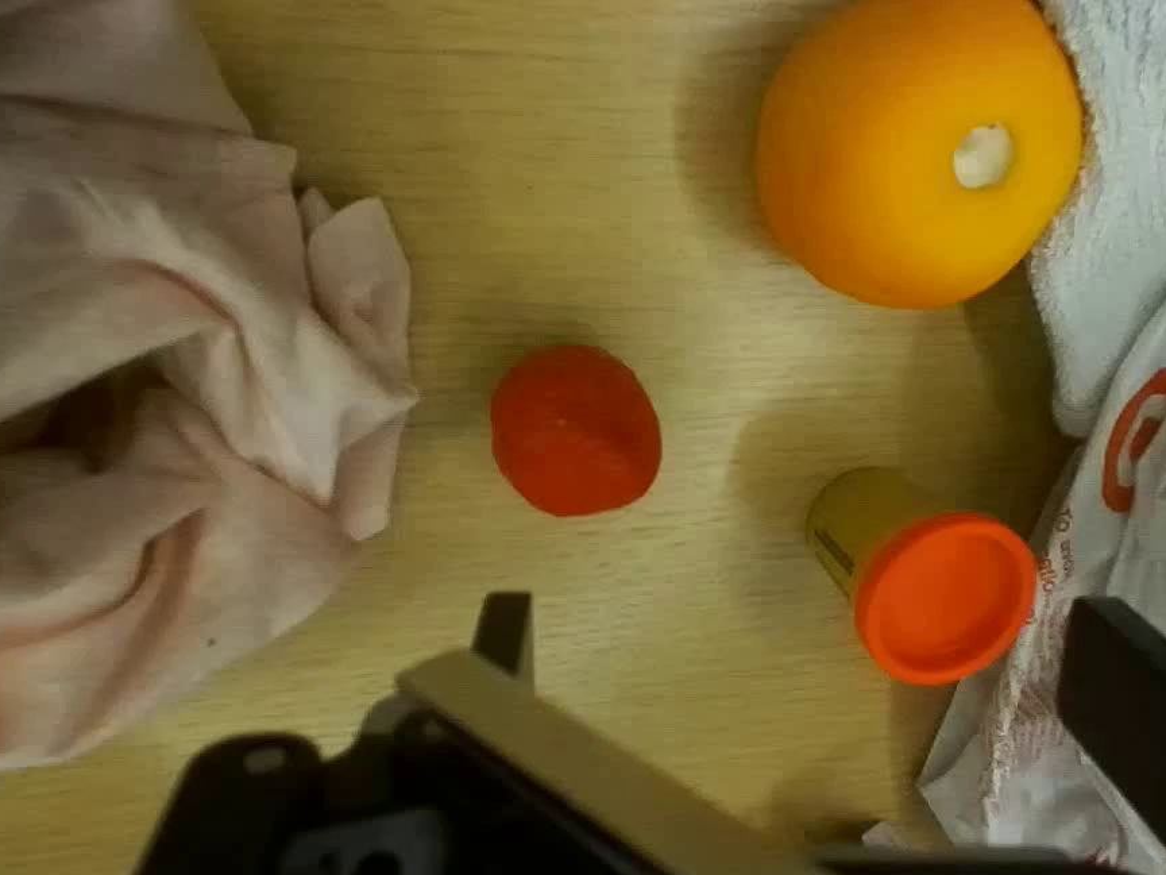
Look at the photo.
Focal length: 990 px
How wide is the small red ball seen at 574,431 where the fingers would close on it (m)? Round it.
0.04 metres
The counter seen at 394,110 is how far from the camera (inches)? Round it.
Its depth is about 9 inches.
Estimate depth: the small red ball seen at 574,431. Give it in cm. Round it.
The camera is 24 centimetres from the small red ball seen at 574,431.
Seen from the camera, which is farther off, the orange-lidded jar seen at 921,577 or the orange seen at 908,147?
It's the orange-lidded jar.
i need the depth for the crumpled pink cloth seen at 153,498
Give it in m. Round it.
The camera is 0.21 metres from the crumpled pink cloth seen at 153,498.
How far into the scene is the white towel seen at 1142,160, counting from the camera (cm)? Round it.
Its depth is about 25 centimetres.
